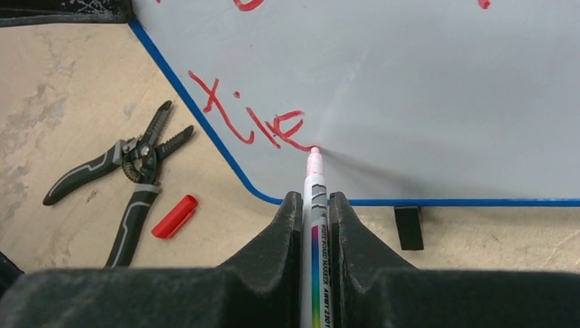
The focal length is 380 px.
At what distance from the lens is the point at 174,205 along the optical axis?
1.056 ft

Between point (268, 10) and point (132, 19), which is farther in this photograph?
point (132, 19)

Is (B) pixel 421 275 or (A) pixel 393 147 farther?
(A) pixel 393 147

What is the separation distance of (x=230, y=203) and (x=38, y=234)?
223 millimetres

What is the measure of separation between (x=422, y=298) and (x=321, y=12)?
130 mm

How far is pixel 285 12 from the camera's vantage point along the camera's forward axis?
14.7 centimetres

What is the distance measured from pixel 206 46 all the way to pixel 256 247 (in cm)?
11.1

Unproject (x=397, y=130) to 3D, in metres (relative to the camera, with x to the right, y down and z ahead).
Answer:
(0.051, -0.016, 0.176)

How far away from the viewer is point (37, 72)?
1.549 feet

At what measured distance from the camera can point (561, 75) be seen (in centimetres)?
13.2

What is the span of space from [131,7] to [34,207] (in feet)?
1.058

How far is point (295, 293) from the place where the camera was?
9.2 centimetres

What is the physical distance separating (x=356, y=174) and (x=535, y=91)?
0.320 feet

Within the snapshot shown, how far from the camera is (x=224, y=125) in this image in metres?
0.210

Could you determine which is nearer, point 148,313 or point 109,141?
point 148,313

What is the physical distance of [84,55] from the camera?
439 millimetres

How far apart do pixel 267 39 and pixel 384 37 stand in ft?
0.159

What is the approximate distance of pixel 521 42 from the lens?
127mm

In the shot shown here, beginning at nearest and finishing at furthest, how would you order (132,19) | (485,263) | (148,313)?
(148,313) < (132,19) < (485,263)

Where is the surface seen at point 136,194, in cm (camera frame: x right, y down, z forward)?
(-12.7, 2.5, 33.0)

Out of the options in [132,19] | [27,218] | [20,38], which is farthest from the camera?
[20,38]

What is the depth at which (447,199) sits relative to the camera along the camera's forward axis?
0.668ft

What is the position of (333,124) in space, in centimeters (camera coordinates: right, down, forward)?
(2.2, -1.9, 18.6)
